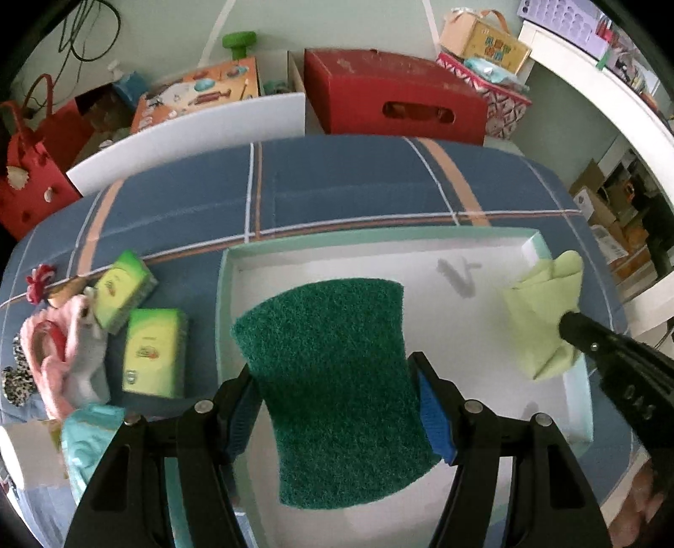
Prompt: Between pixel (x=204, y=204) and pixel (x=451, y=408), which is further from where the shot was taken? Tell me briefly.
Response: Pixel (x=204, y=204) is the more distant one.

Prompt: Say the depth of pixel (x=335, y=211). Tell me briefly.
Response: I'd estimate 23.0cm.

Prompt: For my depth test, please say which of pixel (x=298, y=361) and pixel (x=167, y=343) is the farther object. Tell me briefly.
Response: Pixel (x=167, y=343), it's more distant.

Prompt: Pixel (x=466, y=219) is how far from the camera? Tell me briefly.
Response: About 24.3cm from the camera.

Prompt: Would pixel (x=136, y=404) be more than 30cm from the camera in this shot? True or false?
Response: False.

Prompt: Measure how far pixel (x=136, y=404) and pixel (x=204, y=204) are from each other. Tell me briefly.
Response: Approximately 19.5cm.

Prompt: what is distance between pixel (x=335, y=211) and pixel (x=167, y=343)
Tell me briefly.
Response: Somewhere around 17.8cm.

